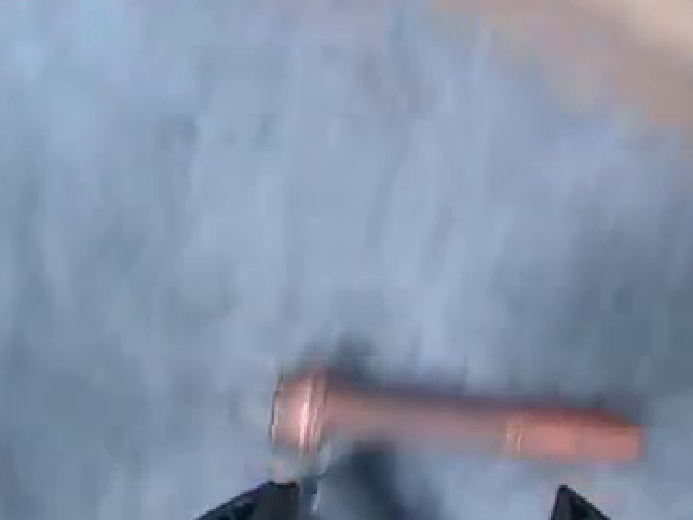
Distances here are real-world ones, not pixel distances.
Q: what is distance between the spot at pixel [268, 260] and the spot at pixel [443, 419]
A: 0.047 m
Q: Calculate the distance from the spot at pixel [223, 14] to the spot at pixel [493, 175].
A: 0.061 m
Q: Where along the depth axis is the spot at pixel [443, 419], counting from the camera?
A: 0.188 m
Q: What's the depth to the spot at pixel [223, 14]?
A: 0.196 m
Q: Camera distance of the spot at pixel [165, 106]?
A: 0.196 m
